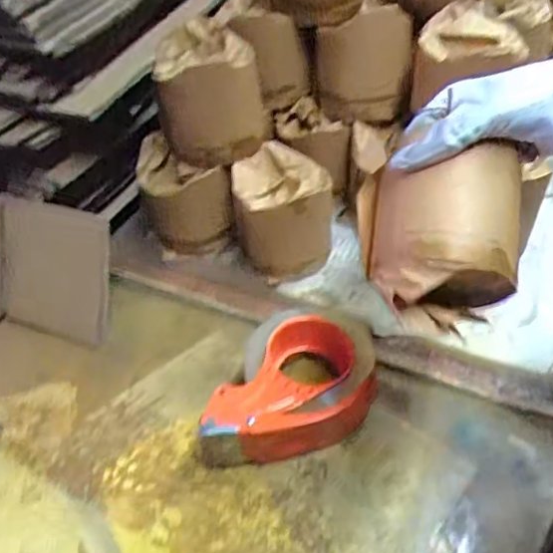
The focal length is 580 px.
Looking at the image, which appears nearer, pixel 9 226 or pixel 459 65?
pixel 459 65

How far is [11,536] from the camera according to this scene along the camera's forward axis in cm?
48.9

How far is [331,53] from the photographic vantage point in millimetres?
665

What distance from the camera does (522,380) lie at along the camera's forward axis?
53.8 centimetres

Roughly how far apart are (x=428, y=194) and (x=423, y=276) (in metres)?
0.057

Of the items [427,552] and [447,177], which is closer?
[447,177]

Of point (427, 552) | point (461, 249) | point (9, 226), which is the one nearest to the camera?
point (461, 249)

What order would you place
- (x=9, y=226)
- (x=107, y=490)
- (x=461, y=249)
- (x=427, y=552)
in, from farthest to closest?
(x=9, y=226) > (x=107, y=490) > (x=427, y=552) > (x=461, y=249)

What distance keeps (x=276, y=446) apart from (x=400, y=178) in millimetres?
256

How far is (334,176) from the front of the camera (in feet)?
2.312

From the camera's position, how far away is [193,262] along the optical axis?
27.47 inches

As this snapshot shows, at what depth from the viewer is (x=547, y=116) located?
1.239 feet

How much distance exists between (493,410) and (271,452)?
0.206 m

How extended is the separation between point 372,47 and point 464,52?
0.513 ft

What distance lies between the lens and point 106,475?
1.688ft

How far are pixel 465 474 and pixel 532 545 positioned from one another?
71 millimetres

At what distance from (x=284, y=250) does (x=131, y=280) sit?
0.605 ft

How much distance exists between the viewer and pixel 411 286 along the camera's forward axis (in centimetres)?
37.8

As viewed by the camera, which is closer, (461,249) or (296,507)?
(461,249)

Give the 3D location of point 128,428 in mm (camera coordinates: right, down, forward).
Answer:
(-139, 143, 553)

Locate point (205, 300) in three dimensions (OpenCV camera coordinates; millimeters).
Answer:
(-79, 27, 652)

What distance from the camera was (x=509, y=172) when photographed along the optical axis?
1.290 ft

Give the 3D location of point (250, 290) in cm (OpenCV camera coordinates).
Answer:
(-2.9, 1.6, 65.1)
